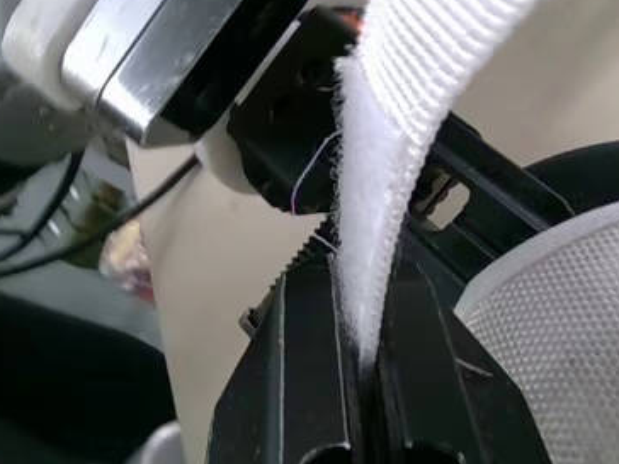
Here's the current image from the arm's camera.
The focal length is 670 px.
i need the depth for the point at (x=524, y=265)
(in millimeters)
108 mm.
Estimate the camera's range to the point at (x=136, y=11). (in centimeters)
10 cm.
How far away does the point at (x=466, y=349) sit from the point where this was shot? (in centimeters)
7 cm.
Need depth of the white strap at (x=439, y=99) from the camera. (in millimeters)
65 mm.
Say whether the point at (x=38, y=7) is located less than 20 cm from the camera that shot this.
Yes.
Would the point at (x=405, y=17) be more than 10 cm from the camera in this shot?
No.
